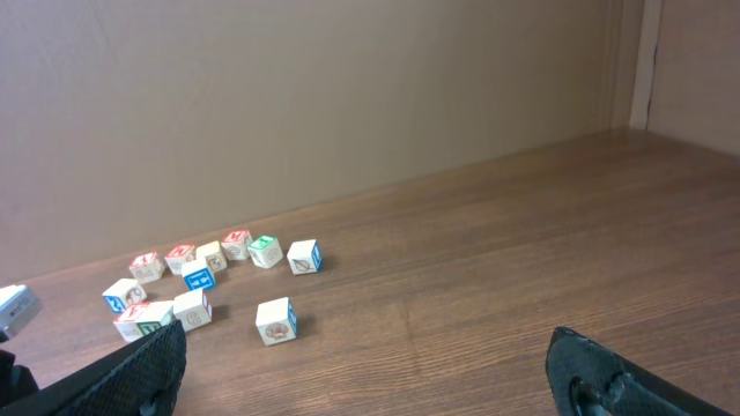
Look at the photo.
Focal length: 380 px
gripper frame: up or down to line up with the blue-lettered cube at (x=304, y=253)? In the end effector's frame, the vertical direction toward the blue-lettered cube at (x=304, y=253) is down.
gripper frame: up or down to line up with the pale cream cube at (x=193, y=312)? In the gripper frame, pointing straight at the pale cream cube at (x=193, y=312) requires the gripper to move down.
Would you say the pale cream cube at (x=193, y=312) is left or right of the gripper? For alignment with the pale cream cube at (x=193, y=312), the direction of travel is left.
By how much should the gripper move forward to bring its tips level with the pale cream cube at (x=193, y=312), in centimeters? The pale cream cube at (x=193, y=312) lies ahead of the gripper tips, along the gripper axis, by 24.1 centimeters.
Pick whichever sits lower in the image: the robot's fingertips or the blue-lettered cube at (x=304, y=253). The robot's fingertips are lower in the image.
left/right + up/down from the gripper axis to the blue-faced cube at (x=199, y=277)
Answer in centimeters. To line the gripper up with the blue-faced cube at (x=199, y=277) in its own frame, it should move 20.9 centimeters to the left and 20.1 centimeters down.
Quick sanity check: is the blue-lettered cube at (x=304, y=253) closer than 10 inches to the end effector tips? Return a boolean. False
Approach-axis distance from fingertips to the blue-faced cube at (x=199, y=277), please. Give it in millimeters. The gripper's remaining advance to be level with the blue-faced cube at (x=199, y=277) is 312 millimeters.
